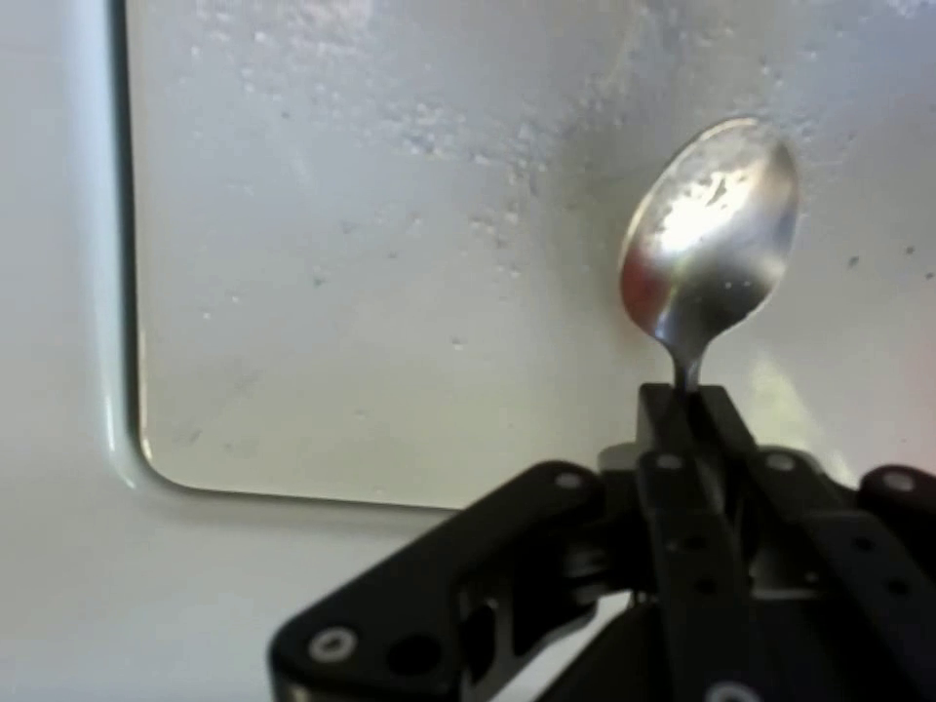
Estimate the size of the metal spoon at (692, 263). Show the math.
Physical size ≈ 4.7 cm
Edge pixels: (643, 328), (783, 144)
Size in pixels = √((783 − 643)² + (328 − 144)²) = 231 px
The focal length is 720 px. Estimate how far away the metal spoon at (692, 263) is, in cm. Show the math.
Distance from the camera = focal length × physical size ÷ size in pixels = 720 × 4.7 ÷ 231 = 14.6 cm
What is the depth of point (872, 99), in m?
0.15
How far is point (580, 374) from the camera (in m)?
0.18
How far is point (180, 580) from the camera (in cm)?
18.9
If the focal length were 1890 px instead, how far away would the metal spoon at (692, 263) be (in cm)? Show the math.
Distance from the camera = focal length × physical size ÷ size in pixels = 1890 × 4.7 ÷ 231 = 38.5 cm
